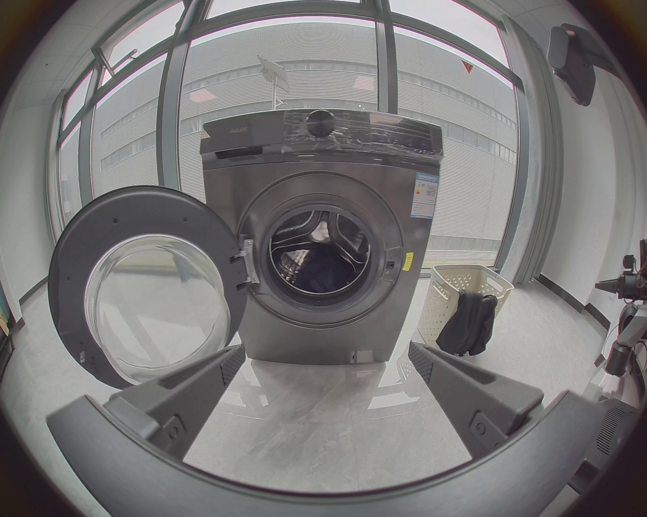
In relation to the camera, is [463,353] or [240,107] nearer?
[463,353]

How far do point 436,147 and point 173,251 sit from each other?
59.7 cm

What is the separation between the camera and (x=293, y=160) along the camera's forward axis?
35.1 centimetres

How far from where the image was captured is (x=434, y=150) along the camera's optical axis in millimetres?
325

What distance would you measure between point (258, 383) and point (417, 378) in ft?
2.059

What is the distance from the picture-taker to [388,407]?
47.7 cm

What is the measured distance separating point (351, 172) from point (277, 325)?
499mm

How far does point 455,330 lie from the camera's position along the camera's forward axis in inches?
20.03

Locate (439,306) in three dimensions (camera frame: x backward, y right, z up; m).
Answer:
(-0.637, 0.489, -0.206)

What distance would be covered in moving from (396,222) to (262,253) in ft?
1.156

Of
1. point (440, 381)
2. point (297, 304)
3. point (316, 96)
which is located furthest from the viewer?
point (316, 96)

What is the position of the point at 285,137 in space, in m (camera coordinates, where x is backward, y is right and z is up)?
(-0.323, -0.080, 0.256)

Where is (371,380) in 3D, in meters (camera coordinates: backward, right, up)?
(-0.583, 0.188, -0.480)

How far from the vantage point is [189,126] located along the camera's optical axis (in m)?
0.875

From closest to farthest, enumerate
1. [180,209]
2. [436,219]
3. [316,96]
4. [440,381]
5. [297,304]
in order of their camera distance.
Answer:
[440,381] → [180,209] → [297,304] → [316,96] → [436,219]

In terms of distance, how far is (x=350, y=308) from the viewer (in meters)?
0.521

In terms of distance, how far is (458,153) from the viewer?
98.1cm

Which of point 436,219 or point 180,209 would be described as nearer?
point 180,209

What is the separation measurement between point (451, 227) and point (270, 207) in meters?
1.440

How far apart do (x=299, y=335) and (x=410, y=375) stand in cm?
48.8

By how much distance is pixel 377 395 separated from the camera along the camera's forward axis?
0.525 m

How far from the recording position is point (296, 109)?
12.14 inches

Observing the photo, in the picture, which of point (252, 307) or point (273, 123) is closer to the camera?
point (273, 123)
